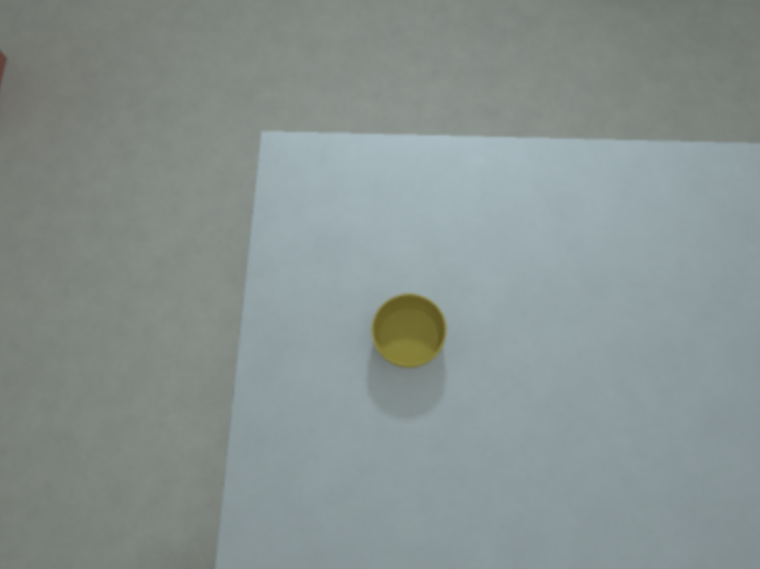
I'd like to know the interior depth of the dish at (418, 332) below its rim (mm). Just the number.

37

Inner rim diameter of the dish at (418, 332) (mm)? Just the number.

99

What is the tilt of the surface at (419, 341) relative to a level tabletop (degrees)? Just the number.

0

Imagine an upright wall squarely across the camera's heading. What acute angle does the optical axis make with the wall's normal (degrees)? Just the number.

70

